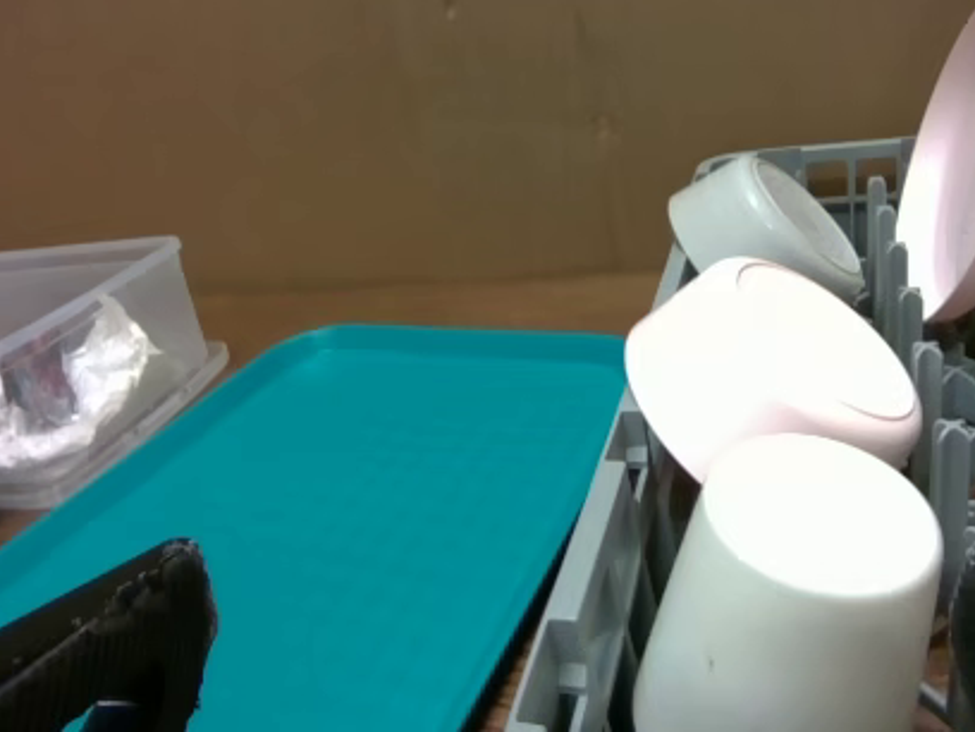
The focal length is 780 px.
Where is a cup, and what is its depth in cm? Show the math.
Position in the image: (789, 637)
Endpoints: (671, 575), (931, 615)
Size in the image = sqrt((931 - 671)**2 + (615 - 575)**2) = 263 px
True size ~ 5.9 cm
Depth = focal length * true size / size in the image = 780 * 5.9 / 263 = 17.5 cm
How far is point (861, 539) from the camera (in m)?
0.175
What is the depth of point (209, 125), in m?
0.699
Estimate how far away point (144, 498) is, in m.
0.463
